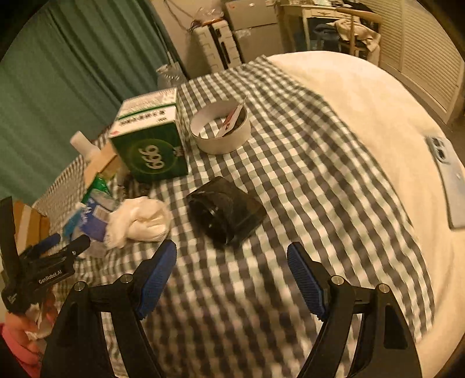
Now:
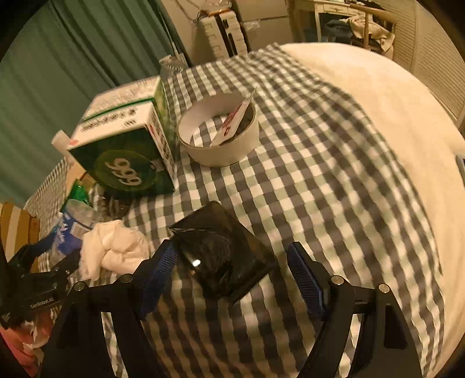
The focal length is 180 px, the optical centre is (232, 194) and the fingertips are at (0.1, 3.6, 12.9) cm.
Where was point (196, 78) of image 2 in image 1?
[198, 88]
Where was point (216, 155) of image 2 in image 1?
[219, 145]
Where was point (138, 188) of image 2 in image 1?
[160, 172]
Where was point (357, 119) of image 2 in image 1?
[325, 113]
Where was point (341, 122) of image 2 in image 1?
[312, 116]
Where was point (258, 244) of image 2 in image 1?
[253, 201]
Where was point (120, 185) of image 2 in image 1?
[146, 169]
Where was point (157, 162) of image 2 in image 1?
[178, 148]
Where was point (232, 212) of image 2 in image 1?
[233, 183]
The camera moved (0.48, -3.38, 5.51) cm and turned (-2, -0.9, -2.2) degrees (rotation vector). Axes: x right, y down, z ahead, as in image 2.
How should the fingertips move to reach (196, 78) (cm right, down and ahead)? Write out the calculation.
Same point in image 1: (198, 88)
Lens distortion: too large to triangulate
Depth ≈ 24.6 cm
Right of the camera ≈ -5.8 cm
Down from the camera ≈ -19.2 cm
From the fingertips = (right, down, depth) − fingertips = (-5.8, -19.2, 24.6) − (0.1, 3.6, 12.9) = (-5.9, -22.8, 11.7) cm
Between the fingers? no
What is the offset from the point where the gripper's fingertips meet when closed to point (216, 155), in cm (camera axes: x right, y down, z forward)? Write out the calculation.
Same point in image 1: (219, 145)
Lens distortion: too large to triangulate
Depth ≈ 15.4 cm
Right of the camera = (x − centre x) × depth / focal length = (216 − 232) × 15.4 / 180 = -1.4 cm
Down from the camera = (y − centre y) × depth / focal length = (155 − 194) × 15.4 / 180 = -3.3 cm
From the fingertips = (right, down, depth) − fingertips = (-1.4, -3.3, 15.4) − (0.1, 3.6, 12.9) = (-1.5, -6.9, 2.5) cm
Between the fingers? no
